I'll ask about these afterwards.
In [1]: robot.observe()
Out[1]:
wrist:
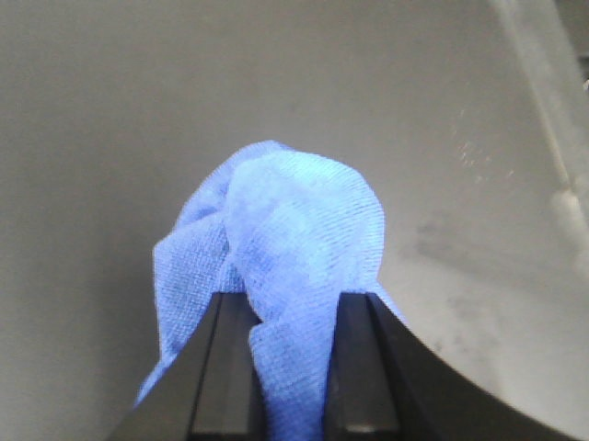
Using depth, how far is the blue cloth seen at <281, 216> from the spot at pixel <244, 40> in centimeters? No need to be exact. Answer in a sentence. The Euclidean distance from the blue cloth seen at <281, 216> to the spot at pixel <244, 40> measures 10 centimeters.
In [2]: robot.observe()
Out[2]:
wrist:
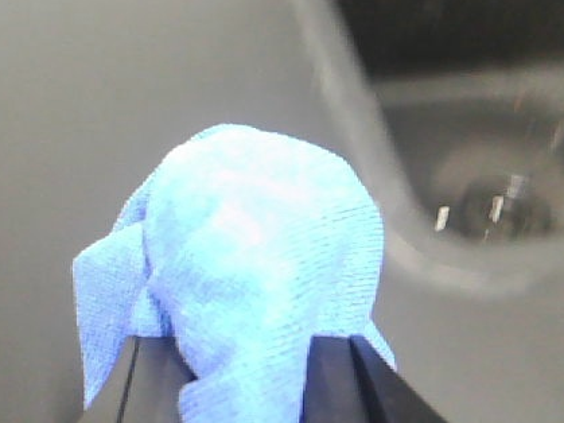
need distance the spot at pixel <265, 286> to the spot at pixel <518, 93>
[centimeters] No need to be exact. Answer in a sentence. In the real scene, the spot at pixel <265, 286> and the spot at pixel <518, 93> are separated by 73 centimeters, point to point.
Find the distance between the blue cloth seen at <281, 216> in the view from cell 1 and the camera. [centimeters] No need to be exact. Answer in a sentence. The camera sees the blue cloth seen at <281, 216> in the view from cell 1 at a depth of 11 centimeters.
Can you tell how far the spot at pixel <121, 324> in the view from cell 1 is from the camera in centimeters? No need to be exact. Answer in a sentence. From where the picture was taken, the spot at pixel <121, 324> in the view from cell 1 is about 15 centimeters away.
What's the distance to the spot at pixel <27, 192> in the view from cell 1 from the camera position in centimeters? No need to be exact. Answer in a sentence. The distance between the lens and the spot at pixel <27, 192> in the view from cell 1 is 16 centimeters.
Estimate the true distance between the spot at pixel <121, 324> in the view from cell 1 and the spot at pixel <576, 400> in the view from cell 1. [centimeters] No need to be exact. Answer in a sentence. The spot at pixel <576, 400> in the view from cell 1 lies at a distance from the spot at pixel <121, 324> in the view from cell 1 of about 14 centimeters.
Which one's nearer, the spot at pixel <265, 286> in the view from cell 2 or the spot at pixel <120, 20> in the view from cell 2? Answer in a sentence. Of the spot at pixel <265, 286> in the view from cell 2 and the spot at pixel <120, 20> in the view from cell 2, the lower depth value goes to the spot at pixel <265, 286> in the view from cell 2.
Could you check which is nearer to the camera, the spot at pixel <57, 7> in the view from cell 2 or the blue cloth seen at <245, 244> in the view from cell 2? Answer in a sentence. Comparing the spot at pixel <57, 7> in the view from cell 2 and the blue cloth seen at <245, 244> in the view from cell 2, the smaller distance from the camera belongs to the blue cloth seen at <245, 244> in the view from cell 2.
